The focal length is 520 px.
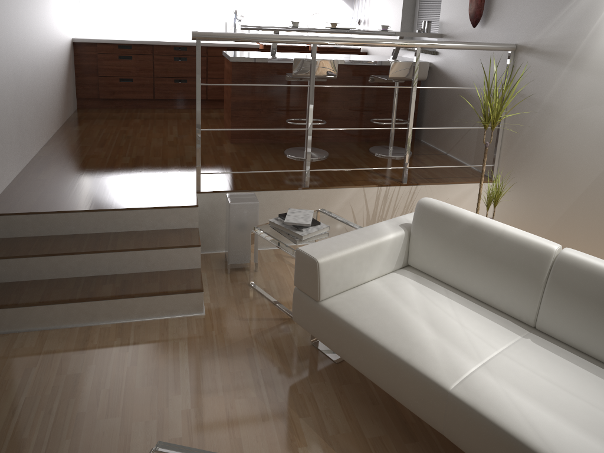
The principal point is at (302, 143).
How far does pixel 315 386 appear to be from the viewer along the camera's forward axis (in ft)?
7.72

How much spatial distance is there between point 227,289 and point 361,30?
2.59 m

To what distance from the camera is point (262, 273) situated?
3.33 m

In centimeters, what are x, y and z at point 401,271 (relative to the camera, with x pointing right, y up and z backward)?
(51, -65, -264)

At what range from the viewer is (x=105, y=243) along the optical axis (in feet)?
9.75

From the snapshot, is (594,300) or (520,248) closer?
(594,300)

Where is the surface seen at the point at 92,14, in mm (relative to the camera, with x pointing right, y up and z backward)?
(-2554, 1581, -6309)

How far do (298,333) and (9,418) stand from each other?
4.37 ft

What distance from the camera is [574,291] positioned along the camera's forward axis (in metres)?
2.06

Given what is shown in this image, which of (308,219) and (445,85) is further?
(445,85)

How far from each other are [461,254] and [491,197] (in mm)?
949

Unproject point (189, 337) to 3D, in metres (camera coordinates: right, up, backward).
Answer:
(-0.58, -1.00, -2.65)

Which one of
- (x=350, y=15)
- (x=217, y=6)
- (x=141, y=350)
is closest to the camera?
(x=141, y=350)

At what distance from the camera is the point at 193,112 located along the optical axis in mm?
6048

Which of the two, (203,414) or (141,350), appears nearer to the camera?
(203,414)

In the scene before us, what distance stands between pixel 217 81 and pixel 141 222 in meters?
3.33

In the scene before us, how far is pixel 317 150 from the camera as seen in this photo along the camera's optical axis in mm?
4588

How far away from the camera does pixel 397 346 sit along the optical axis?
204 cm

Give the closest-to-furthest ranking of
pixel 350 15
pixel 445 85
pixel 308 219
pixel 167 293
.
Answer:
pixel 167 293, pixel 308 219, pixel 445 85, pixel 350 15

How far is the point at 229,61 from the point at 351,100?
121 cm

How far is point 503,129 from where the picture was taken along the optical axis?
12.9ft

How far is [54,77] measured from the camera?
4.82 m

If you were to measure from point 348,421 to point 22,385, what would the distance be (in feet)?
4.70
